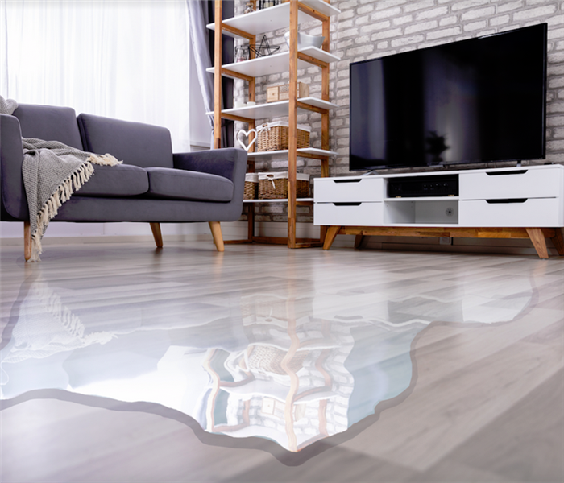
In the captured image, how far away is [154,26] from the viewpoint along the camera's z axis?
168 inches

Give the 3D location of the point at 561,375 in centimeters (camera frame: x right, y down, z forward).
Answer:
(35, 17, 64)

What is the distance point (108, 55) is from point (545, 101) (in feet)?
10.2

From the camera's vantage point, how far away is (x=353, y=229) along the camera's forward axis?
3.39 m

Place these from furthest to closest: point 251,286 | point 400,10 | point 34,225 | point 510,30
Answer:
point 400,10
point 510,30
point 34,225
point 251,286

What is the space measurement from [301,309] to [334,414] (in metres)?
0.60

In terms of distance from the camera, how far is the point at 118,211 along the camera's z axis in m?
2.53

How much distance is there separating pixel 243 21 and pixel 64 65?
137 centimetres

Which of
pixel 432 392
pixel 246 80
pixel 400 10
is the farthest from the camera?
pixel 246 80

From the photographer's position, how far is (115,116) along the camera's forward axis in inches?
158

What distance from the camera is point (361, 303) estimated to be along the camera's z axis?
120 cm

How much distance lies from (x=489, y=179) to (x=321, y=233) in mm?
1371

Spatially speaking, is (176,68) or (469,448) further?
(176,68)

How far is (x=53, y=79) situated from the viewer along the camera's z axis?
12.0 ft

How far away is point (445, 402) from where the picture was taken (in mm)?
540

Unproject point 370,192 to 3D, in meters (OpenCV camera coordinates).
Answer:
(0.55, -0.31, 3.22)

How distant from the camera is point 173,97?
4.43 meters

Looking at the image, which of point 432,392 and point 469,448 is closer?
point 469,448

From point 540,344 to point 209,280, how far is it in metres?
1.03

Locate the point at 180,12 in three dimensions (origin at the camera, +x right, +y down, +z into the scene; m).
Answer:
(-0.87, -1.98, 4.43)

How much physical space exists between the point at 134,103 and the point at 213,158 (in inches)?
53.6

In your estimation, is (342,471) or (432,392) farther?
(432,392)

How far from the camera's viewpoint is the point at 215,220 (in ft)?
9.84
